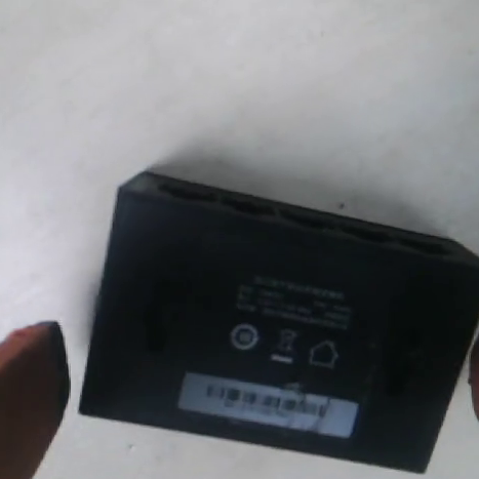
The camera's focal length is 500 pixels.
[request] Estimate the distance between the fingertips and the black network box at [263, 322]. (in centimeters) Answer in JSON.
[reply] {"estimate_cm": 1.6}
